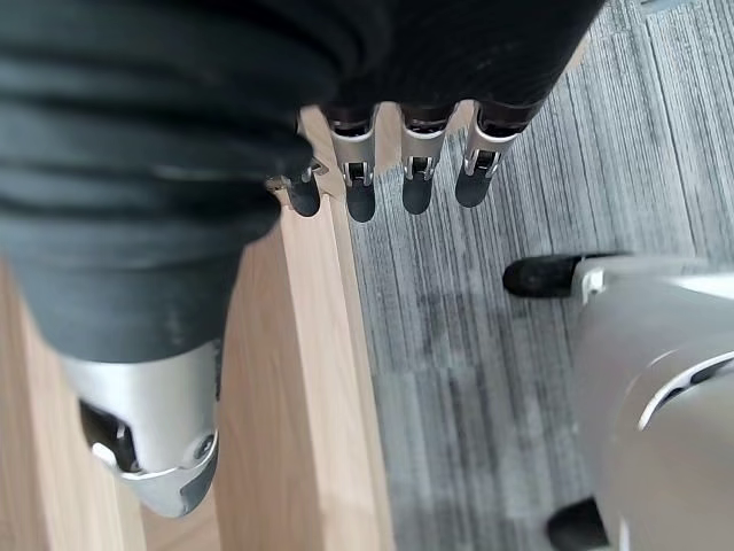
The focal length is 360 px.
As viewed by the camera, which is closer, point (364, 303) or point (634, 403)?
point (634, 403)

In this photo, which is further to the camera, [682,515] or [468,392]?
[468,392]

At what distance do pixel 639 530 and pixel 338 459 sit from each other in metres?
0.46

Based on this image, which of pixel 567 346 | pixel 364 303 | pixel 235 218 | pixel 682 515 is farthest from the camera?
pixel 364 303

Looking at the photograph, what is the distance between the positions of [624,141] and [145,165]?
0.65 metres

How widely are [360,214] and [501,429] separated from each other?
19.69 inches

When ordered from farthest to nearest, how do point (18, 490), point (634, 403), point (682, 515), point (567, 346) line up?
point (567, 346), point (18, 490), point (634, 403), point (682, 515)

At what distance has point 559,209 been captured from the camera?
1.743ft

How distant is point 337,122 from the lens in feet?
0.39

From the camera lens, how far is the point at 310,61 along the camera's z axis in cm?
5.1

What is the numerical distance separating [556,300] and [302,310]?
0.39 meters

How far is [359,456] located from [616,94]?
644 mm

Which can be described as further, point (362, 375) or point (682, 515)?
point (362, 375)

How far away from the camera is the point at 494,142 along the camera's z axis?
134 mm

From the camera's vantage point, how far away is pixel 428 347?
596mm

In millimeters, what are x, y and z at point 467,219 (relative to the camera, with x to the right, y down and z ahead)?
(188, -116, 576)

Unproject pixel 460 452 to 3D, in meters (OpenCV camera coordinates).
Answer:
(0.177, 0.254, 0.578)

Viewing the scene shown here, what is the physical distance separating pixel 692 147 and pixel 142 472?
68.2 cm

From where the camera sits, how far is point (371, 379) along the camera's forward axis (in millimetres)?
619

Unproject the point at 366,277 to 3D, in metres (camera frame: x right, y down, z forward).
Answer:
(0.030, -0.027, 0.634)

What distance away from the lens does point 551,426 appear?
1.747ft

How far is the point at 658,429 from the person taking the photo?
0.17 m

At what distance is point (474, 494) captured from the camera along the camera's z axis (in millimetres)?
571
